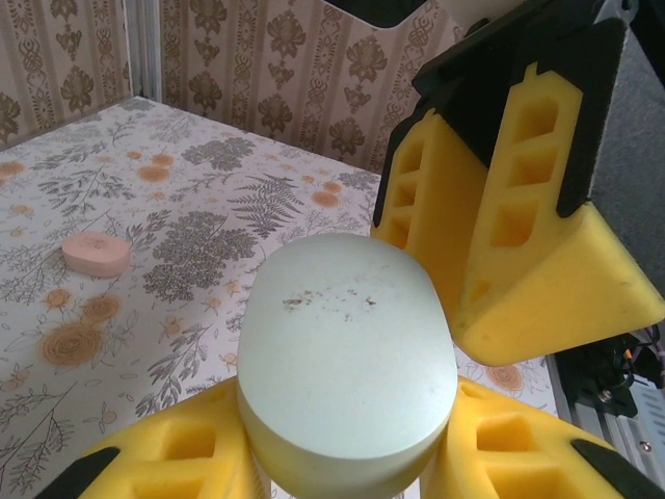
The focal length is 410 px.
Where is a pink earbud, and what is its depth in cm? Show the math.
Pixel: (96, 253)
Opposite edges: (91, 276), (99, 232)
Apparent size = √((99 − 91)² + (276 − 232)²) = 45 px
Real size ≈ 4.4 cm
Depth = focal length × real size / apparent size = 410 × 4.4 / 45 = 40.1 cm
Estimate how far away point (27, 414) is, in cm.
28.2
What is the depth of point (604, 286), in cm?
7.7
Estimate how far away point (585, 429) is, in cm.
38.2
